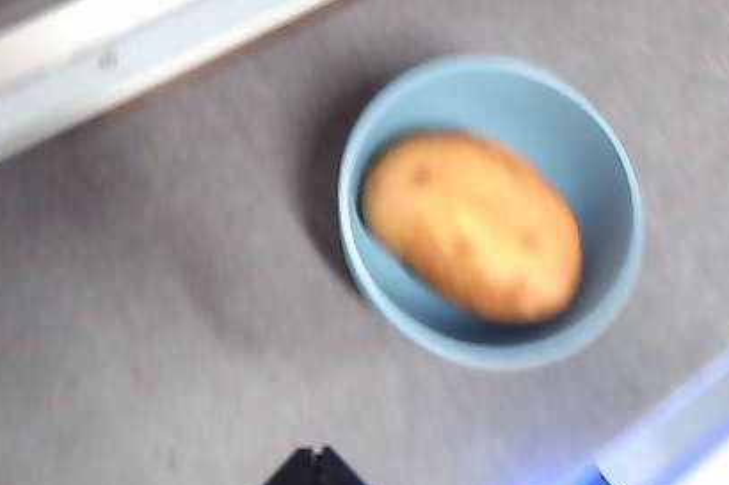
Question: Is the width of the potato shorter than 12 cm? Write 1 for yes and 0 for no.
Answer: 1

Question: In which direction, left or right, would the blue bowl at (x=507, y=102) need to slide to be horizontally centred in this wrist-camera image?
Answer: left

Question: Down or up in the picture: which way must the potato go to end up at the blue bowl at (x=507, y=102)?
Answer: up

